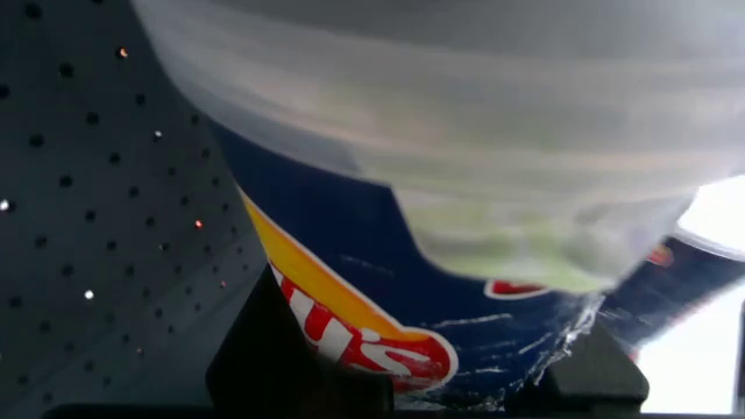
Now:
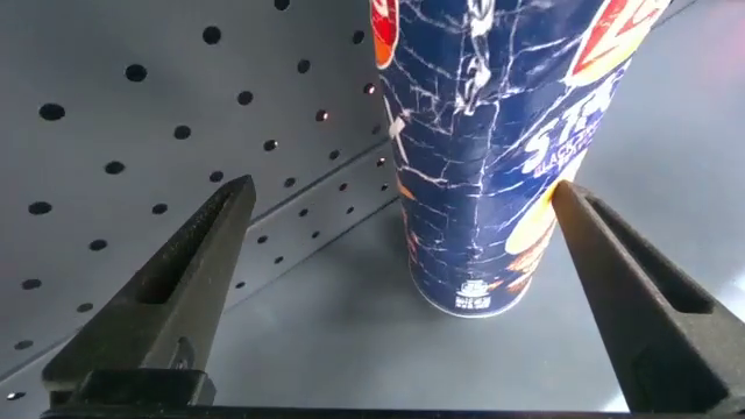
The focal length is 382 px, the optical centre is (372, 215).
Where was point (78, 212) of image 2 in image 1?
[38, 303]
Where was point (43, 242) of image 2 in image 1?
[9, 327]
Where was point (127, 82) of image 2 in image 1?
[84, 221]
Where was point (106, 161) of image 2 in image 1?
[63, 267]
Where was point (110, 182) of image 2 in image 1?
[62, 280]
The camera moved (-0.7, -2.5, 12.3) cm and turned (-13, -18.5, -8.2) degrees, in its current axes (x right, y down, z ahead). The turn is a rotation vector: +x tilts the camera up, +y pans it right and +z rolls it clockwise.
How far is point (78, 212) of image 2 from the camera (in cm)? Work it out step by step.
Match in image 1: (38, 303)
Lens distortion: small
Without the rotation = (38, 303) rotated by (13, 18.5, 8.2) degrees = (213, 175)
Shift in x = 213 - 78 = 135 px
Pixels from centre = 213 - 372 = -159 px
Depth = (focal length * move right - pixels from centre * move ahead) / shift = (382 * (-0.7) - (-159) * 12.3) / 135 = (-267.4 - (-1955.7)) / 135 = 1688.3 / 135 = 12.5 cm
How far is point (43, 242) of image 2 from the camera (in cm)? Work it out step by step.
Match in image 1: (9, 327)
Lens distortion: small
Without the rotation = (9, 327) rotated by (13, 18.5, 8.2) degrees = (195, 191)
Shift in x = 195 - 43 = 152 px
Pixels from centre = 195 - 372 = -177 px
Depth = (focal length * move right - pixels from centre * move ahead) / shift = (382 * (-0.7) - (-177) * 12.3) / 152 = (-267.4 - (-2177.1)) / 152 = 1909.7 / 152 = 12.6 cm
